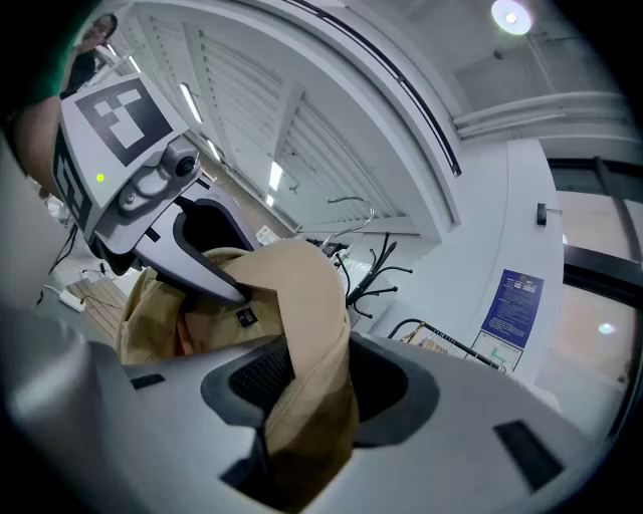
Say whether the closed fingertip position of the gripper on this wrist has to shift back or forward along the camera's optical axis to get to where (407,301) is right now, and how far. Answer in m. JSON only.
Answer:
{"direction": "forward", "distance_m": 1.023}

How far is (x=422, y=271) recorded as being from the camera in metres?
1.207

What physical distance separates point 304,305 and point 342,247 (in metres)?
3.163

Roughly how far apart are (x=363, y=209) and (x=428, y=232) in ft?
3.812

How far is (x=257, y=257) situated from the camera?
11.7 centimetres

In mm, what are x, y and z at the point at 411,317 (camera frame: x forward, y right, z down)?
(1011, 686, 456)

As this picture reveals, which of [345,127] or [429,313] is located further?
[345,127]

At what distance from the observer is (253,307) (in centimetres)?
11.4

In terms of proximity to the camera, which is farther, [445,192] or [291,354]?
[445,192]

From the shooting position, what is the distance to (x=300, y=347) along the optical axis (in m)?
0.082

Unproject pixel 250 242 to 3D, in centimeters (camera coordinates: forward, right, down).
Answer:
(14.3, -7.0, -1.5)

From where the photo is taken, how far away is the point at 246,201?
498.3cm

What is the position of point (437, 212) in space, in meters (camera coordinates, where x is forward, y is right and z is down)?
(1.122, 1.030, -0.403)

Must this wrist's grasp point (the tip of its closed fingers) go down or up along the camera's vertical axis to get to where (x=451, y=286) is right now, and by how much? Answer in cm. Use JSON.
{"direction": "down", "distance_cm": 16.3}

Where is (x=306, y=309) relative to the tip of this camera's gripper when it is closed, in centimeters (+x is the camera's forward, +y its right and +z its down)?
(-1.2, -0.2, -2.0)

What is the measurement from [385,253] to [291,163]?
8.197 ft

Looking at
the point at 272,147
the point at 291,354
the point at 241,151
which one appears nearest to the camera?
the point at 291,354

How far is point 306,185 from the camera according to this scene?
280.3 centimetres

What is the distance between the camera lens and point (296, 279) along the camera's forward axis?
102 mm

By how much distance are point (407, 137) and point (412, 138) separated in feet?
0.177

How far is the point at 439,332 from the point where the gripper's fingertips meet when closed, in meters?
0.923

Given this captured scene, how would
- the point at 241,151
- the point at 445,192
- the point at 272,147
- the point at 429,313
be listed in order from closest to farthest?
the point at 429,313, the point at 445,192, the point at 272,147, the point at 241,151

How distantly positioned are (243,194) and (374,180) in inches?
194.51

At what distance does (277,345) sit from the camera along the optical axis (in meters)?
0.078

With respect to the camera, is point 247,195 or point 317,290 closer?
point 317,290

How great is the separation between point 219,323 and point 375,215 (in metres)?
2.337

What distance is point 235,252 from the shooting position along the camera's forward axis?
0.434ft
